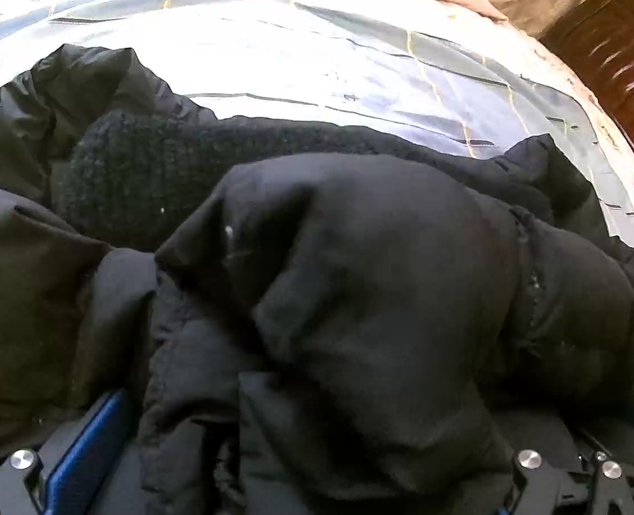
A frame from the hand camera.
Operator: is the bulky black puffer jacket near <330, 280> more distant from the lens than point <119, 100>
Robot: No.
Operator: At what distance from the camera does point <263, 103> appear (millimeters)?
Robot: ~240 mm.
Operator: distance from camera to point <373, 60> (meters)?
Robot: ~0.341 m.
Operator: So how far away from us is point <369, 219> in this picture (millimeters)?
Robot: ~65 mm.
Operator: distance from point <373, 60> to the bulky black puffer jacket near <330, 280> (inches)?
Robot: ~14.3 in.
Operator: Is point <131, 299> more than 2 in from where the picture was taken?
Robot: Yes.
